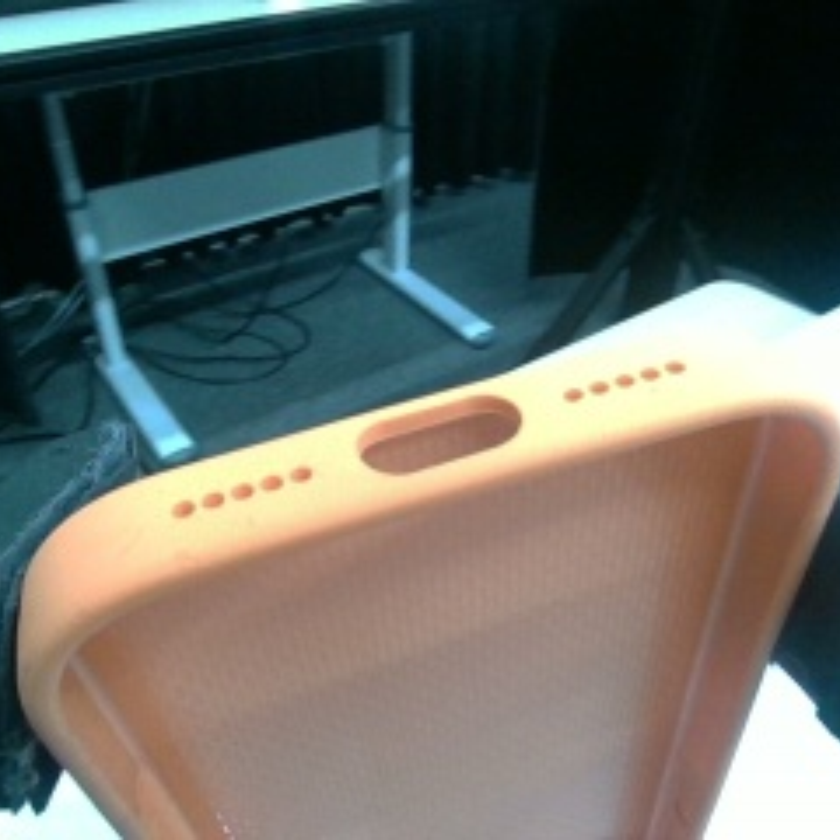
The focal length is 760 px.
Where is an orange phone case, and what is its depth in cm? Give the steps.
Location: (446, 593)
Endpoints: (26, 586), (796, 586)
Span in pixels = 796 - 26 = 770 px
True span ≈ 7.6 cm
Depth = focal length * true span / span in pixels = 760 * 7.6 / 770 = 7.5 cm
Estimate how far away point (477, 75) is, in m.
2.146
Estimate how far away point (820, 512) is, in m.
0.074
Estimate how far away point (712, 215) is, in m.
1.485
